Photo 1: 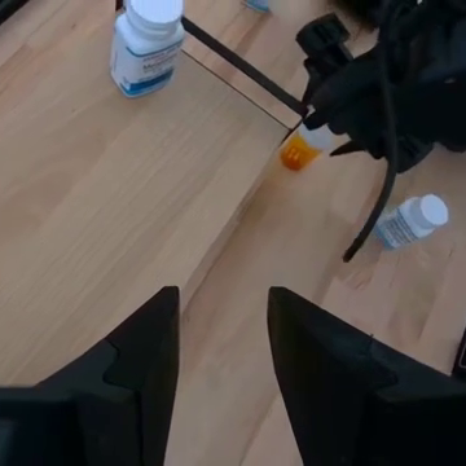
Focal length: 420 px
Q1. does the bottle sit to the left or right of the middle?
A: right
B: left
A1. B

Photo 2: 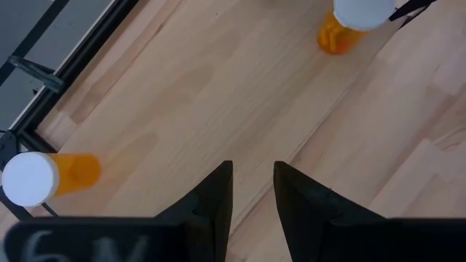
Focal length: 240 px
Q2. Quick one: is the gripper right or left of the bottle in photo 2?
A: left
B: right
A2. A

